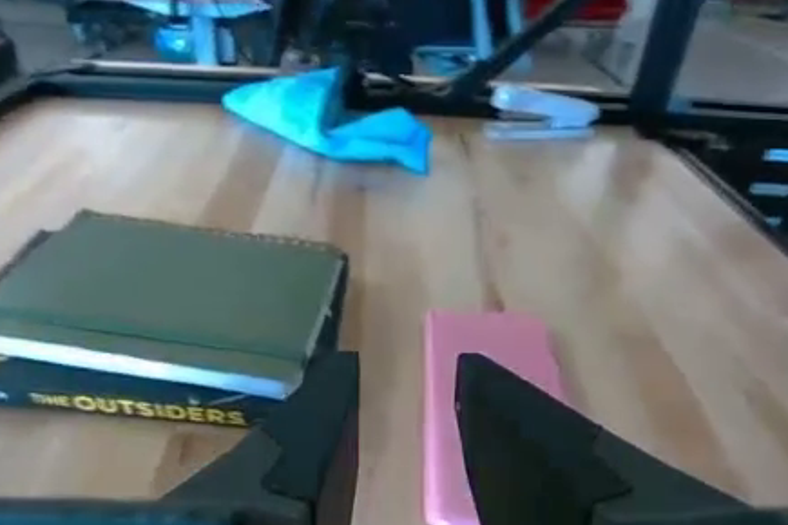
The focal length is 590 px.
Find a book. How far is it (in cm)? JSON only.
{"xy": [138, 297], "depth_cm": 31.3}
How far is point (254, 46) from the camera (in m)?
2.248
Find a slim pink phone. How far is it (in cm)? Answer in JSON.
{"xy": [504, 335], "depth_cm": 35.0}
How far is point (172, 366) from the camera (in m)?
0.277
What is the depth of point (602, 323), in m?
0.367
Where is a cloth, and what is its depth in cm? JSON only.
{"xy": [283, 102], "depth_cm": 60.5}
